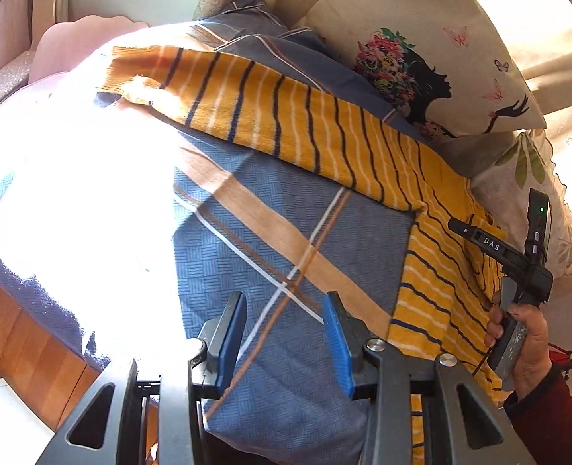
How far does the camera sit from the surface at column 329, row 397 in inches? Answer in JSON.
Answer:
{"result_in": 6.2}
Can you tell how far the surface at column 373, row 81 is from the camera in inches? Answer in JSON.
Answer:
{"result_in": 13.4}
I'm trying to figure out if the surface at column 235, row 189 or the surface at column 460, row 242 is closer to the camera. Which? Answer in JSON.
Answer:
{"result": "surface at column 235, row 189"}
